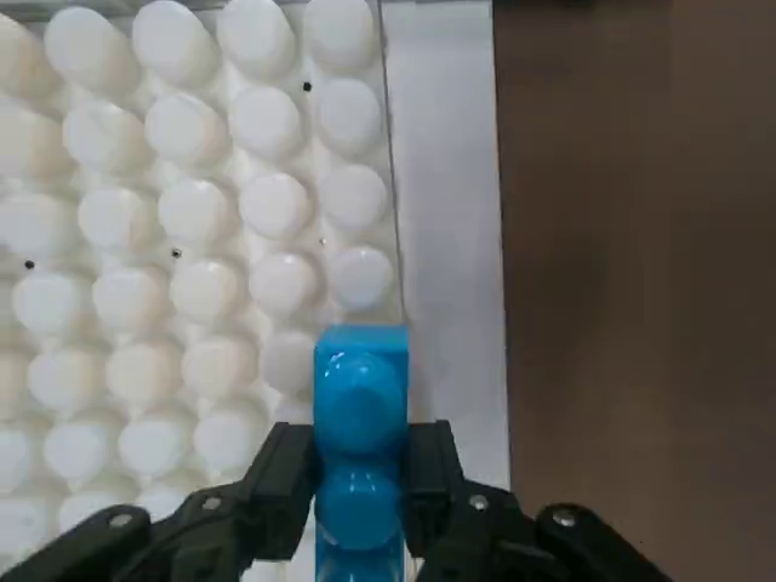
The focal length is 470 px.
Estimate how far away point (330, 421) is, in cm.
12.7
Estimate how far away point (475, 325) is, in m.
0.21
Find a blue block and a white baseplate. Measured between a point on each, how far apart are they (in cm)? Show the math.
Blue block: at (360, 406), depth ≈ 12.6 cm
White baseplate: at (159, 232), depth ≈ 19.0 cm
Offset in the image plane ≈ 10.3 cm
Depth offset = 19.0 − 12.6 = 6.4 cm
Total distance = √(offset in the image plane² + depth offset²) = √(10.3² + 6.4²) = 12.1 cm
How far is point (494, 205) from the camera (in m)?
0.21
